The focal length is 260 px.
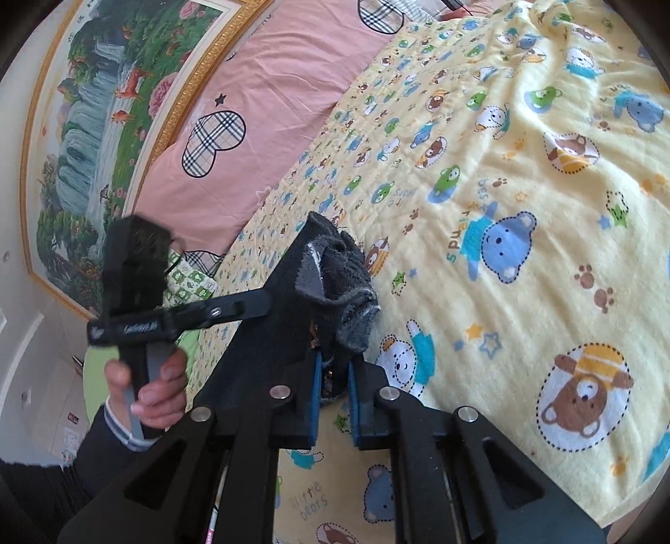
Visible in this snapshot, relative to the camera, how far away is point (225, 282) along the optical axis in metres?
0.663

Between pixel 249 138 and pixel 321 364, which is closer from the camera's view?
pixel 321 364

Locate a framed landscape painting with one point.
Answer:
(96, 126)

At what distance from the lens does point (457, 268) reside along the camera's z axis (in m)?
0.097

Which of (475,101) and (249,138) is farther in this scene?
(249,138)

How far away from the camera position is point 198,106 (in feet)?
1.935

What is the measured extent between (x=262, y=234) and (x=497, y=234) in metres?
0.508

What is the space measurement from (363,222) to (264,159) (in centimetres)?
49.5

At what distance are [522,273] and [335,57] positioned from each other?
2.087 feet

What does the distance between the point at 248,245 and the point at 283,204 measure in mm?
174

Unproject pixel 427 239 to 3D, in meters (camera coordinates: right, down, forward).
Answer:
(0.046, -0.018, 0.119)

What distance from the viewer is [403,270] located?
125mm

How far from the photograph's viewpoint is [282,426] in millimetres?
68

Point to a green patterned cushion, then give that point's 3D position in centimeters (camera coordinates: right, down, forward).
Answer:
(189, 285), at (-43.5, 2.6, 69.4)

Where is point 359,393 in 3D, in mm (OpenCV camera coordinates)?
(9, 40, 82)

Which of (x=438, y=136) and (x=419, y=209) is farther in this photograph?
(x=438, y=136)

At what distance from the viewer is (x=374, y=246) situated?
0.532ft

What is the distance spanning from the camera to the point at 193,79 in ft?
1.809

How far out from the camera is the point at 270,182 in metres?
0.614
